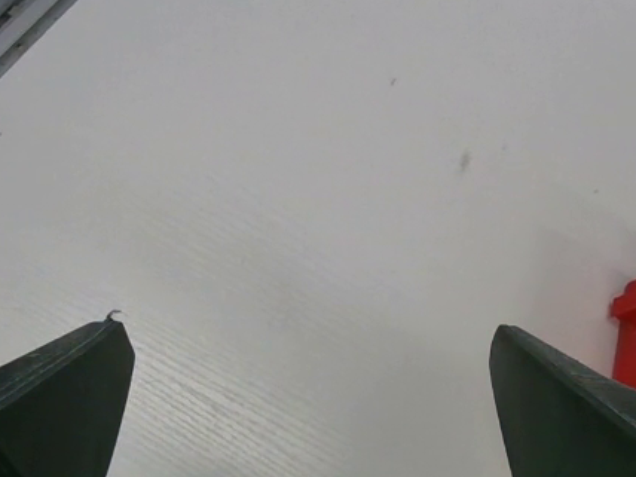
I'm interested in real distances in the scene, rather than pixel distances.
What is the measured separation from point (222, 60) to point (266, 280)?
15.0cm

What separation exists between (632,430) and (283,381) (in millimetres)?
285

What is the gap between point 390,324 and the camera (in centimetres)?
38.3

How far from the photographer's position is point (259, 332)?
36.1 cm

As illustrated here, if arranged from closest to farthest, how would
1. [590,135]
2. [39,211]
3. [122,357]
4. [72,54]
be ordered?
1. [122,357]
2. [39,211]
3. [72,54]
4. [590,135]

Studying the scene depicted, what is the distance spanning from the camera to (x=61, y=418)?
0.11 meters

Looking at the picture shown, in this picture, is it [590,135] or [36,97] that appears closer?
[36,97]

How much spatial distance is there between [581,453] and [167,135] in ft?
1.11

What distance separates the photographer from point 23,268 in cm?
34.1

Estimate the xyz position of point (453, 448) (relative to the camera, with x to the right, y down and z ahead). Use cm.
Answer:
(7.8, 12.1, 36.5)

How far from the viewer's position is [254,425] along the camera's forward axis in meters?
0.34

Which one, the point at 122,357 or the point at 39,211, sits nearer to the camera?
the point at 122,357

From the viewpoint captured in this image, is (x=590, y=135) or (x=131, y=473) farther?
(x=590, y=135)

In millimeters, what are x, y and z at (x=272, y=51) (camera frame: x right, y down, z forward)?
(-30, -124, 433)

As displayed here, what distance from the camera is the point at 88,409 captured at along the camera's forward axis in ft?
0.41

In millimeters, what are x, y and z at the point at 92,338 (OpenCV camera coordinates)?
(-45, 20, 128)

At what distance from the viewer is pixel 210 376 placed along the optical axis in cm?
34.5

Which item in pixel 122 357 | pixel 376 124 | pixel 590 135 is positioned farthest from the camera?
pixel 590 135

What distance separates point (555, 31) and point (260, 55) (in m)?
0.24

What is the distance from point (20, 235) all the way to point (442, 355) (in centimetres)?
24.8

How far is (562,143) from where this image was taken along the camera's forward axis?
1.543 feet

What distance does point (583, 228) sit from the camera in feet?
1.47
